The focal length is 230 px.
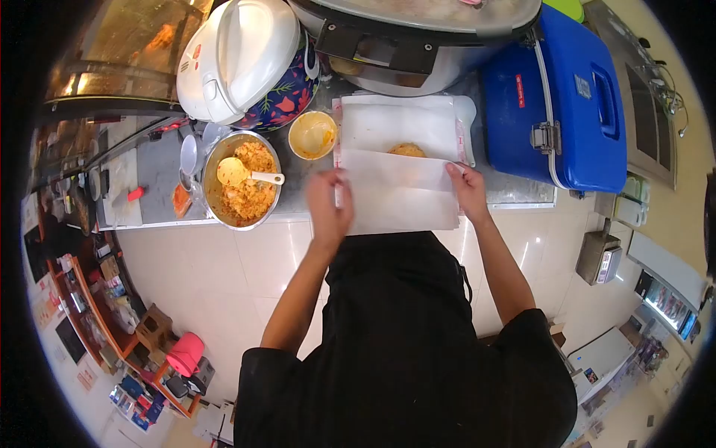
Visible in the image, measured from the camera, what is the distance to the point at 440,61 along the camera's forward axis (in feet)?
1.08

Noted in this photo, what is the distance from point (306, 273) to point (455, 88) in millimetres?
515

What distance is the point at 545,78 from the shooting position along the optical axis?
214 mm

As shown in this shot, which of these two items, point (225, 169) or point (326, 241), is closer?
point (326, 241)

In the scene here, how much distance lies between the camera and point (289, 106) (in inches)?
14.69

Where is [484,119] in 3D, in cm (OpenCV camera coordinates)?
(26.4, -25.3, 46.9)

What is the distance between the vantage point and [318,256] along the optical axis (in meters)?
0.39

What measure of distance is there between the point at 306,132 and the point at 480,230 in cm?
41.4

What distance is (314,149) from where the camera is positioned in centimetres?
46.3

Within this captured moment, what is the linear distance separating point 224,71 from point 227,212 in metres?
0.33

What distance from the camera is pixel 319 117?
0.45 meters

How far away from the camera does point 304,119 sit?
1.426 feet

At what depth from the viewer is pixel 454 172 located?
0.43 m

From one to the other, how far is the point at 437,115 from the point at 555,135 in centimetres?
28.4

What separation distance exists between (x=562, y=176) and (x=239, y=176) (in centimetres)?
61.6

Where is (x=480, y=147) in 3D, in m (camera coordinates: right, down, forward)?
(0.254, -0.185, 0.492)

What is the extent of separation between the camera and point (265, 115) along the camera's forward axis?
13.65 inches

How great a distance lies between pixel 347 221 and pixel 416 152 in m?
0.20

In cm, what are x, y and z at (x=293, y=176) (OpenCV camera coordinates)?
(-19.1, -11.0, 50.5)
